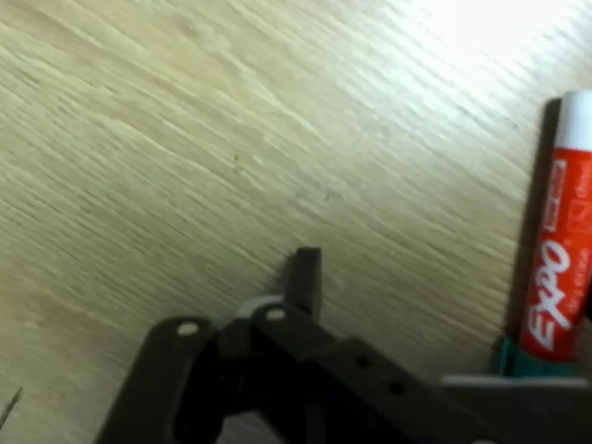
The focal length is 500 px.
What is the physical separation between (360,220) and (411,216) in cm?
1.8

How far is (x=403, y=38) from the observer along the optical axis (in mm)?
159

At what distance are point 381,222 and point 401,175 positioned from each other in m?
0.018

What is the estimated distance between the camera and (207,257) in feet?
0.590

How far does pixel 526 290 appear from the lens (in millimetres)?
166

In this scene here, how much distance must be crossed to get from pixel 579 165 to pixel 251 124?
0.105m

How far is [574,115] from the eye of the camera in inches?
5.70

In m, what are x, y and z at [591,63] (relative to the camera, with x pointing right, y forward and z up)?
(0.095, 0.153, 0.051)

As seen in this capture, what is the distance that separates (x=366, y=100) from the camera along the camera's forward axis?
0.164m

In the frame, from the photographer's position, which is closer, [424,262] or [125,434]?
[125,434]

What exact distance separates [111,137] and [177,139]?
22 millimetres

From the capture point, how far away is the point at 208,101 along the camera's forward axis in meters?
0.171

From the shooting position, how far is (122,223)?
18.1 centimetres

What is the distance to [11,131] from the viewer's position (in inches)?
7.13

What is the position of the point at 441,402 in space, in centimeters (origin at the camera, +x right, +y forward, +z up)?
(2.3, 7.8, -2.9)

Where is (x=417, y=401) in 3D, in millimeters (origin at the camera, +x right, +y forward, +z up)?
(20, 80, -29)

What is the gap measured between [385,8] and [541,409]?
0.127 meters

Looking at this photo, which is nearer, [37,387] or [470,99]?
[470,99]

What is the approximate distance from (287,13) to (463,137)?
0.230 feet

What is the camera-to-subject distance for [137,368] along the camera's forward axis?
10.0 cm

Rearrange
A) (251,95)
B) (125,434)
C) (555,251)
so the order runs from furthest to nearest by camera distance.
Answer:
(251,95) > (555,251) > (125,434)

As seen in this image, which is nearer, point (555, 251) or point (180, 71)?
point (555, 251)

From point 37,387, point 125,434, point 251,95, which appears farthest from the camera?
point 37,387
